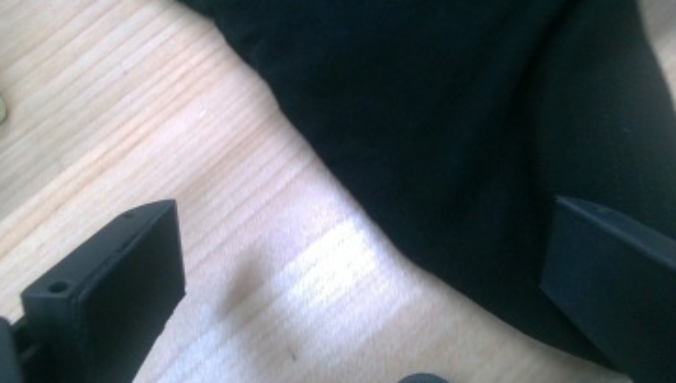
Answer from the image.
the shirt seen at column 482, row 109 camera depth: 0.107 metres
3D distance between pixel column 200, row 247 and pixel column 445, row 133: 0.078 metres
pixel column 131, row 294 depth: 0.070 metres
pixel column 613, row 326 z distance from camera: 0.075 metres
which farther pixel column 127, row 258 vs pixel column 445, row 133: pixel column 445, row 133
